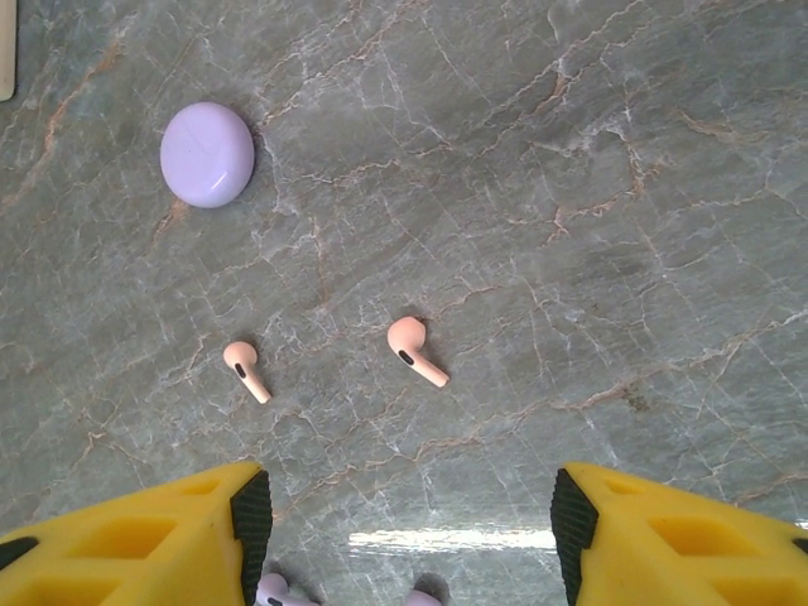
Question: How much lateral travel brings the tool tip in line with the lilac round case near (206, 148)?
Answer: 0.094 m to the left

Question: camera to the lilac round case near (206, 148) distance pls
Answer: 0.226 m

Question: how far from the pink earbud near (405, 333) are the gripper tips right now
Answer: 0.112 m

